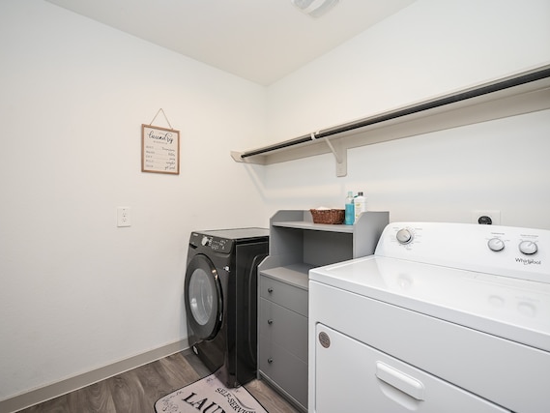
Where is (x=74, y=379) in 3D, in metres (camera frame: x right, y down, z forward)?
(-1.29, 1.12, 1.65)

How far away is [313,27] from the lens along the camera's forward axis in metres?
1.75

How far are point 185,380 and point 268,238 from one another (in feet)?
3.67

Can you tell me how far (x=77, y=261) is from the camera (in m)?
1.67

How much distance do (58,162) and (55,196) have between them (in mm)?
218

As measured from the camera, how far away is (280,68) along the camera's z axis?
7.51 ft

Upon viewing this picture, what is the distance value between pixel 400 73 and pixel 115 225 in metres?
2.16

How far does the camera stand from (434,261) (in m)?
1.18

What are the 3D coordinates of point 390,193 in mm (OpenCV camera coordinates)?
(760, -83, 1667)

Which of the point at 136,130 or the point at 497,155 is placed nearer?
the point at 497,155

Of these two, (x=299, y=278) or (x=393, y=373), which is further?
(x=299, y=278)

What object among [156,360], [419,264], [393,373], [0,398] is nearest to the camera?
[393,373]

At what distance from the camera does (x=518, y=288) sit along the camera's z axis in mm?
871

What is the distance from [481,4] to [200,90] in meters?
1.92

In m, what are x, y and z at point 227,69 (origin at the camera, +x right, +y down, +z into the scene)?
(-0.43, -1.25, 2.32)

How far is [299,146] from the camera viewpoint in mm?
2208

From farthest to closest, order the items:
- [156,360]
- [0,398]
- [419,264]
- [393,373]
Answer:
1. [156,360]
2. [0,398]
3. [419,264]
4. [393,373]

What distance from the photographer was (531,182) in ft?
3.85

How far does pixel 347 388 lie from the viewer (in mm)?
932

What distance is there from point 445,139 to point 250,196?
165 centimetres

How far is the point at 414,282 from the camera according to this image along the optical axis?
92cm

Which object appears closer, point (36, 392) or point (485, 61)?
point (485, 61)

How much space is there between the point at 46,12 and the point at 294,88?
1753mm
